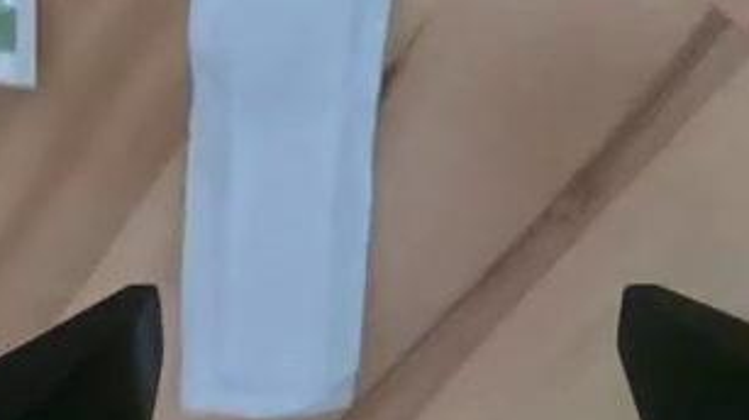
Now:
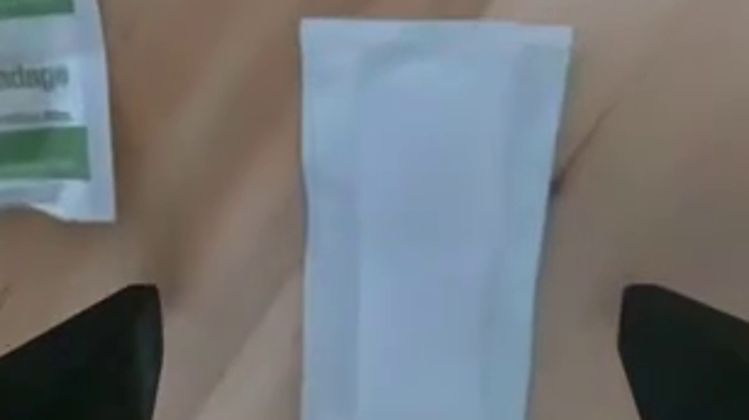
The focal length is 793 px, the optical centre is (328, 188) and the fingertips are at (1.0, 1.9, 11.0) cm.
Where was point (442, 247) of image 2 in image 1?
[299, 122]
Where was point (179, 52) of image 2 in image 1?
out of view
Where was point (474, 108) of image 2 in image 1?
[323, 7]
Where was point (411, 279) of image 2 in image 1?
[274, 149]
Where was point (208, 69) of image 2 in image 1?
out of view
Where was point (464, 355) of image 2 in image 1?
[318, 218]
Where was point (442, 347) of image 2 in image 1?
[300, 211]
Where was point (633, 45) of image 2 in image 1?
out of view
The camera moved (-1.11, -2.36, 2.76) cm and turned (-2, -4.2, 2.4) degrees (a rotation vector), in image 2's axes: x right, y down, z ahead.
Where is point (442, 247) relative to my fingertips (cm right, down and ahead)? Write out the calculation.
Match in image 1: (299, 122)
Lens distortion: small
Without the rotation = (299, 122) rotated by (2, 4.2, -2.4) degrees = (354, 94)
Disparity in y = 94 - 247 = -153 px
Pixels from centre = 94 - 188 = -94 px
Depth = (focal length * move down - pixels from centre * move ahead) / disparity = (793 * (-2.36) - (-94) * 2.76) / (-153) = (-1871.48 - (-259.44)) / (-153) = -1612.04 / (-153) = 10.5 cm
Right of the camera = (x - centre x) * depth / focal length = (442 - 328) * 10.5 / 793 = 1.5 cm
Down from the camera = (y - centre y) * depth / focal length = (247 - 188) * 10.5 / 793 = 0.8 cm
From the fingertips = (right, down, depth) - fingertips = (1.5, 0.8, 10.5) - (1.0, 1.9, 11.0) = (0.5, -1.1, -0.5) cm
Between the fingers? maybe
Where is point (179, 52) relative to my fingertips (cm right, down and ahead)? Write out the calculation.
Match in image 1: out of view, so can't triangulate
Estimated depth: about 9.8 cm
Right of the camera = (x - centre x) * depth / focal length = (179 - 328) * 9.8 / 793 = -1.8 cm
Down from the camera = (y - centre y) * depth / focal length = (52 - 188) * 9.8 / 793 = -1.7 cm
From the fingertips = (right, down, depth) - fingertips = (-1.8, -1.7, 9.8) - (1.0, 1.9, 11.0) = (-2.8, -3.6, -1.2) cm
Between the fingers? no
